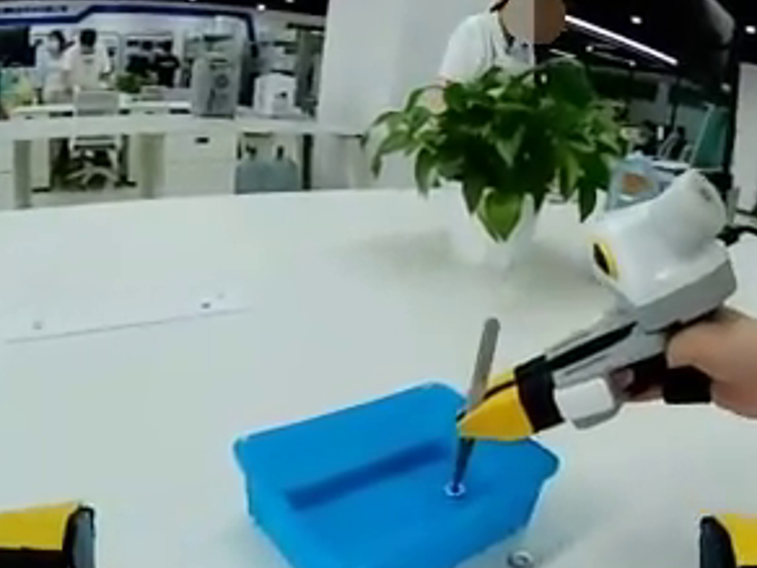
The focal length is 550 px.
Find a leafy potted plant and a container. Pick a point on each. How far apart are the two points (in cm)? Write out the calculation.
Leafy potted plant: pixel (524, 138), depth ≈ 73.1 cm
Container: pixel (348, 486), depth ≈ 34.3 cm
Offset across the image ≈ 37.4 cm
Depth offset = 73.1 - 34.3 = 38.8 cm
Straight-line distance = √(offset across the image² + depth offset²) = √(37.4² + 38.8²) = 53.9 cm
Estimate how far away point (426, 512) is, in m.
0.33
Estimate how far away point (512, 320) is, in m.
0.66
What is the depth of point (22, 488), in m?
0.28
